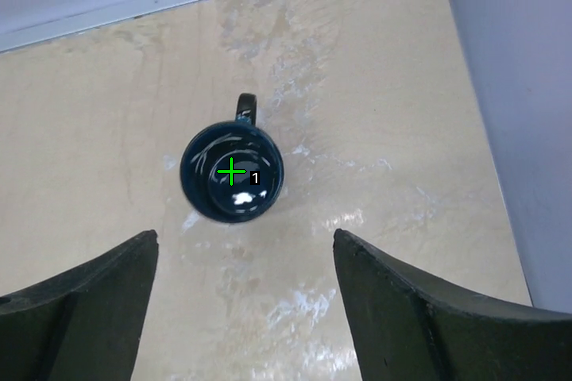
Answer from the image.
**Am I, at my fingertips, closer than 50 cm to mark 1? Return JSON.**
{"answer": true}

